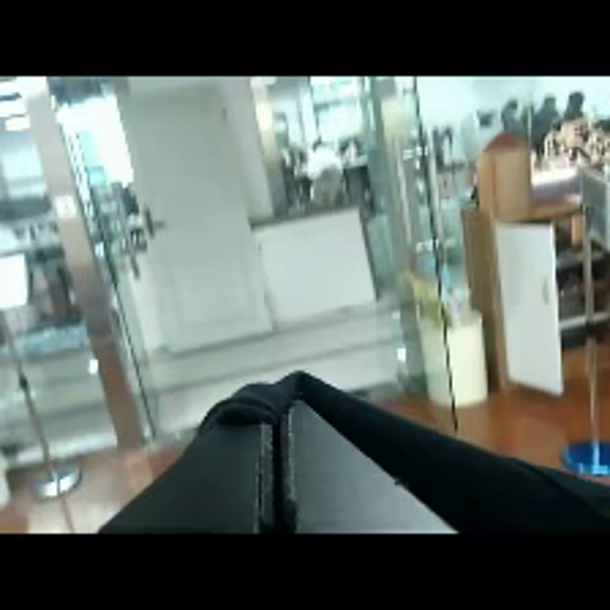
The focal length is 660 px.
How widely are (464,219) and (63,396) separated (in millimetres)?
1834

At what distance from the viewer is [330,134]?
103.50 inches

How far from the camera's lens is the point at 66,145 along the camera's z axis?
245.8cm

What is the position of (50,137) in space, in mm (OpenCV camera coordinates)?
(-873, -666, 2441)

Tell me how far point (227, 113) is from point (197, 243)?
0.523m

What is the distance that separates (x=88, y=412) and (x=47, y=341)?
1.132 feet

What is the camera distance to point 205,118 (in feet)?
8.290

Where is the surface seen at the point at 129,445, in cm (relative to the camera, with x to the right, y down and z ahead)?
(-66.5, 55.6, 280.7)

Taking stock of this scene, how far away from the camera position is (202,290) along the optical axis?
2.700 m

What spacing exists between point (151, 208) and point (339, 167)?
0.773 metres

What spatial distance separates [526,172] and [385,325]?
2.836 feet

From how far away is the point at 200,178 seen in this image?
257.6cm

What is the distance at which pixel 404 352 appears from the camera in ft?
9.548

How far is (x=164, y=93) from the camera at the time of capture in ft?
8.169

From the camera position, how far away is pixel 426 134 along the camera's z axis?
2672mm

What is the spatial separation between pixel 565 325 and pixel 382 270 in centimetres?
79.3

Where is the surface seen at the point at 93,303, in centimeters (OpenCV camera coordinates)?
(-76.5, -4.9, 262.9)

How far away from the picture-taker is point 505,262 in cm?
274.5
